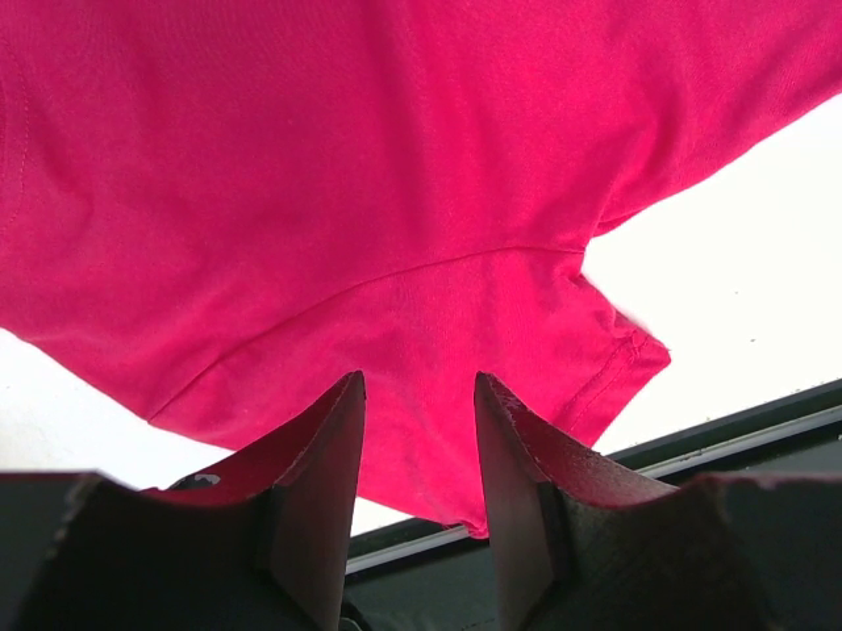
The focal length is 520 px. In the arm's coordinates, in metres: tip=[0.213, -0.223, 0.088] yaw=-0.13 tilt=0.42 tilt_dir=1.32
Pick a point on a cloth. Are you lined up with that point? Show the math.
Cloth: pixel (265, 200)
Where the gripper would land: (411, 280)
Error right in the image ≈ -0.056 m
Error up in the image ≈ 0.035 m
Image right, in the arm's axes = (cos(yaw), sin(yaw)) = (cos(-0.13), sin(-0.13)) = (0.992, -0.130)
Image up, in the arm's axes = (-sin(yaw), cos(yaw)) = (0.130, 0.992)
Move = error right × image right + error up × image up = -0.056 × (0.992, -0.130) + 0.035 × (0.130, 0.992) = (-0.051, 0.042) m
Goal = tip + move = (0.213, -0.223) + (-0.051, 0.042) = (0.162, -0.181) m
Length of the move = √((-0.051)² + 0.042²) = 0.066 m
Lined up (within 0.02 m)? 0.066 ≥ 0.02, so no
